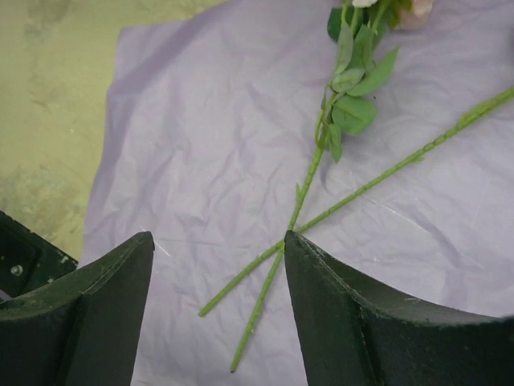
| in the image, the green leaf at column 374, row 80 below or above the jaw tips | Above. |
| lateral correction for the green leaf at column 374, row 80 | Right. |
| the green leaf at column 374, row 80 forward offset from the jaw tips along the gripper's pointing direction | 177 millimeters. |
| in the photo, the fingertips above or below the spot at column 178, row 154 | Below. |
